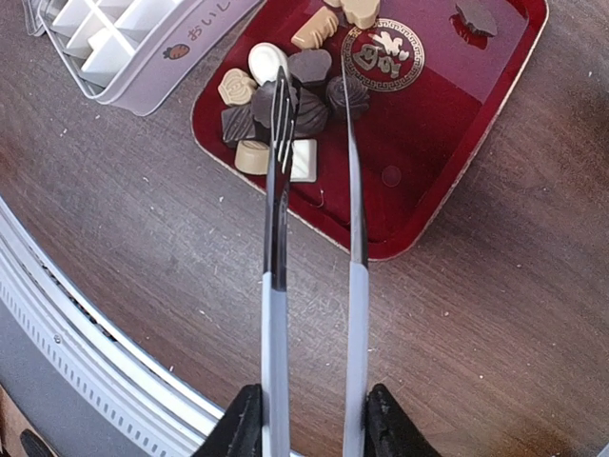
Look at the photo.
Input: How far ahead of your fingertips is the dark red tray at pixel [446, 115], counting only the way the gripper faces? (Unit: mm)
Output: 136 millimeters along the approach axis.
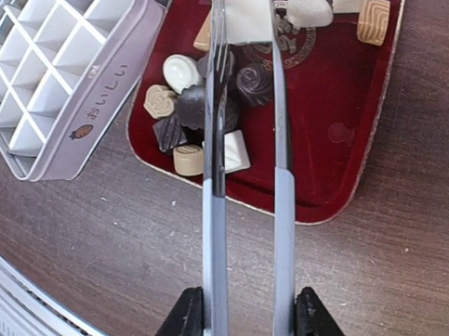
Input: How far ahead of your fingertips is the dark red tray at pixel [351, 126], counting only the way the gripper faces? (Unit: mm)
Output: 125 millimeters along the approach axis.
